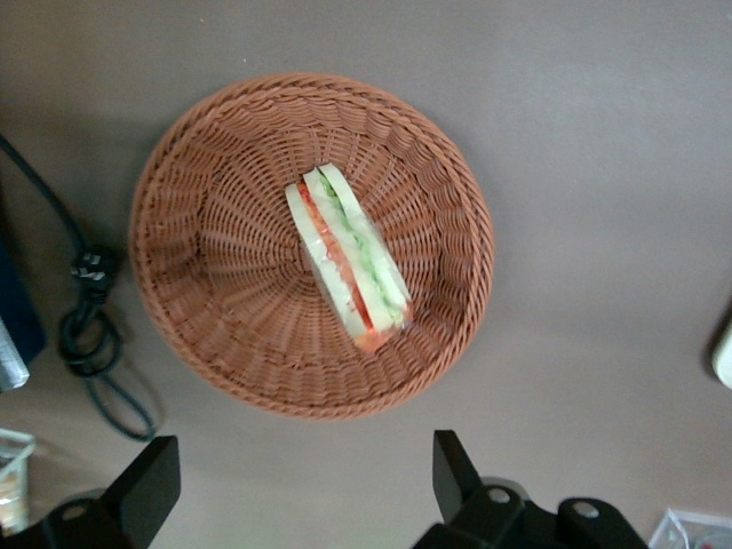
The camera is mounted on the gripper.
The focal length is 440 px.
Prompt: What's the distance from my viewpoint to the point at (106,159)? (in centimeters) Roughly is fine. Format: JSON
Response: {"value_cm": 39}

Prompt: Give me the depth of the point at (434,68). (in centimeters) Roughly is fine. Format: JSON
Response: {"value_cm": 35}

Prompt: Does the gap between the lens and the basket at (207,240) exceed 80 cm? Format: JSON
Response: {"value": false}

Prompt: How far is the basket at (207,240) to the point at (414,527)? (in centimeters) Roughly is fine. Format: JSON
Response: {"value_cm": 41}

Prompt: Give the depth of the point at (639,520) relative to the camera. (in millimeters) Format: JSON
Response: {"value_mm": 508}

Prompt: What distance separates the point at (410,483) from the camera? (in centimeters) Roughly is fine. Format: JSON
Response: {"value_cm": 50}

